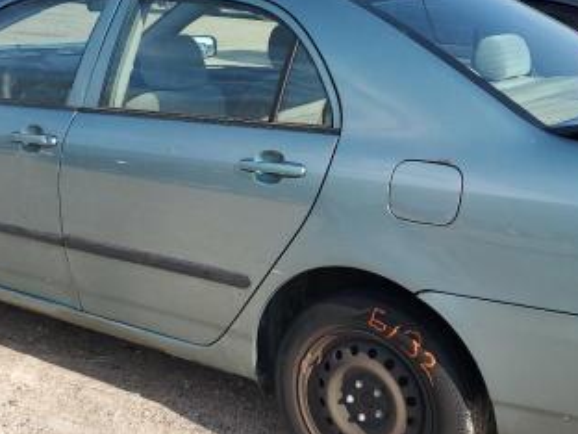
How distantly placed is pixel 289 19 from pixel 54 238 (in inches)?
49.2

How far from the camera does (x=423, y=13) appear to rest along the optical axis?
3.35 meters

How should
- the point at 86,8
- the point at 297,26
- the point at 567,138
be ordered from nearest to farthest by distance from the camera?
the point at 567,138
the point at 297,26
the point at 86,8

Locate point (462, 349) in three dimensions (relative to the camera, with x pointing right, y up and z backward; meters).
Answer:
(0.51, -0.39, -2.97)

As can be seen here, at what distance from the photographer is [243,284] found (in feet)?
10.9

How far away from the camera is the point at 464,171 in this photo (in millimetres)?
2832

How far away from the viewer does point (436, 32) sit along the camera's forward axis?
3.24m

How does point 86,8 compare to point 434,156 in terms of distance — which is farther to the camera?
point 86,8

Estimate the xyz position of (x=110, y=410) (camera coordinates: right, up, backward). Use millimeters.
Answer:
(-683, -739, -3852)

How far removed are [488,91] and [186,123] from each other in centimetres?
106

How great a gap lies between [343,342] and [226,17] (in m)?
1.24

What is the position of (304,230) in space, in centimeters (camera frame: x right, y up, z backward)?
(5, -4, -311)

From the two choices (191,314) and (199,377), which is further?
(199,377)

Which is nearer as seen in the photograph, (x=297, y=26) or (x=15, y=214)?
(x=297, y=26)

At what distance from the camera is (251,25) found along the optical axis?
3.47 metres

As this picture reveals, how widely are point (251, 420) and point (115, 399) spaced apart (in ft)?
1.81

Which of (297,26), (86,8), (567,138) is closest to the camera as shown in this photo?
(567,138)

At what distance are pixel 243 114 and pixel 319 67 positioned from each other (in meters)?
0.32

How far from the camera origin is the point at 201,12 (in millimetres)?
3601

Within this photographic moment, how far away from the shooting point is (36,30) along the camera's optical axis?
4111mm

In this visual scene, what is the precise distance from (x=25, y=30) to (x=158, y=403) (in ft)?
5.27

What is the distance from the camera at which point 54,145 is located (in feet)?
12.2

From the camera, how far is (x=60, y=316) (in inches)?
156
